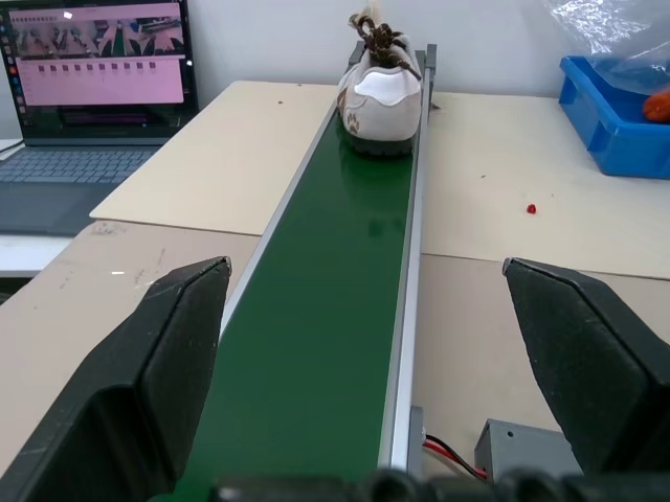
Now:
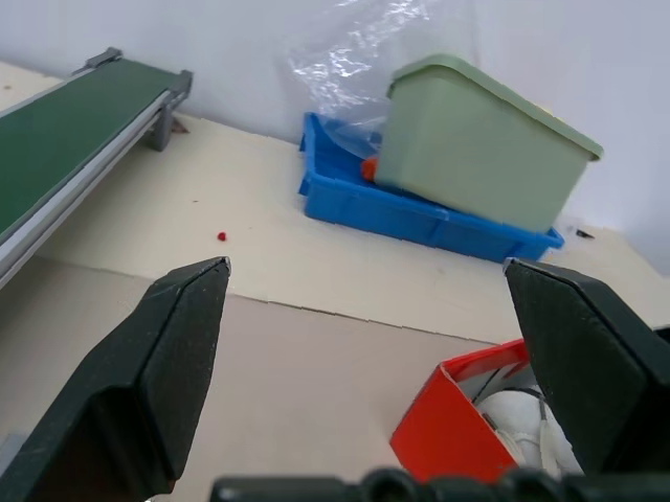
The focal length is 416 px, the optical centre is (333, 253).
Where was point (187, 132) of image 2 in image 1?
[438, 108]
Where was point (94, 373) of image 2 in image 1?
on the gripper
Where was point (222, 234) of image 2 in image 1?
[531, 207]
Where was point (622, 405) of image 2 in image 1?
on the gripper
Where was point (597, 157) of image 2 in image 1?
out of view
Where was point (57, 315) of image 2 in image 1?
[428, 301]
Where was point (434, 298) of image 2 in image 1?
out of view
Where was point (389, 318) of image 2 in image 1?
out of view
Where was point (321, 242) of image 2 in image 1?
[636, 201]
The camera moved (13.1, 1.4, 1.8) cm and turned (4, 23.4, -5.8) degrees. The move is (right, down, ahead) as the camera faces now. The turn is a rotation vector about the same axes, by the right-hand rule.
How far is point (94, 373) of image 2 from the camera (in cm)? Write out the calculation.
In image 1: it moves with the camera, so can't triangulate
Depth by eye ~ 6.2 cm
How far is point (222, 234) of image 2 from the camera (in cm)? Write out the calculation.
In image 1: (531, 207)
Lens distortion: small
With the camera's turn undone = (531, 207) rotated by (-4, -23.4, 5.8) degrees = (350, 250)
Shift in x = 350 - 222 = 128 px
Pixels from centre = 350 - 333 = 17 px
Depth = (focal length * move right - pixels from centre * move ahead) / shift = (416 * 13.1 - 17 * 1.8) / 128 = (5449.6 - 30.6) / 128 = 5419 / 128 = 42.3 cm
